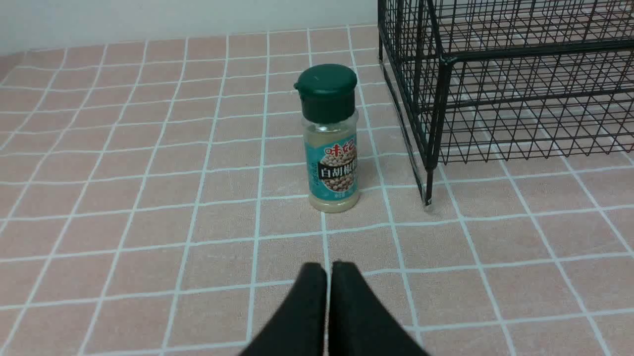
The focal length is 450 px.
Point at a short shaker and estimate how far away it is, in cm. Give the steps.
Position in the image: (331, 138)
Endpoints: (303, 138), (356, 138)
Size in the image = 356 - 303 = 53 px
Real size ~ 3.4 cm
Depth = focal length * real size / size in the image = 450 * 3.4 / 53 = 28.9 cm
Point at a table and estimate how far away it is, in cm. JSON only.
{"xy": [124, 247], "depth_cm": 31.1}
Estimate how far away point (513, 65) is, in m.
0.470
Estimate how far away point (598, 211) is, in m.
0.315
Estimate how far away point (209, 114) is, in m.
0.432
